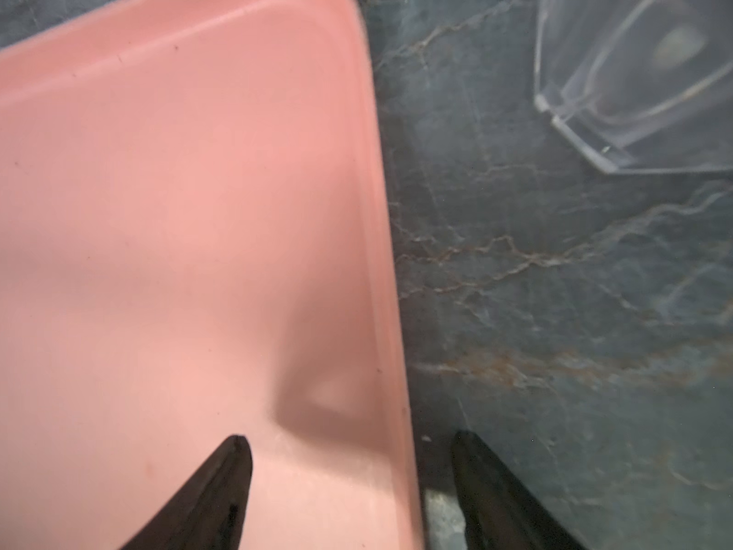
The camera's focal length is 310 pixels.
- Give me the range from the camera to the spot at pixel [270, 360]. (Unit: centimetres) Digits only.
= 10.5
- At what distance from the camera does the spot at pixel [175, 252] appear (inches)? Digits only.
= 4.3
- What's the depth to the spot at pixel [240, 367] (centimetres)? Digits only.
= 10.7
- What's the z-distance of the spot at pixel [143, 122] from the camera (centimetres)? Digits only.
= 10.9
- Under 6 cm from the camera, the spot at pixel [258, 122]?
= no
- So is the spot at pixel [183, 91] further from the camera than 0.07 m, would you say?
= yes
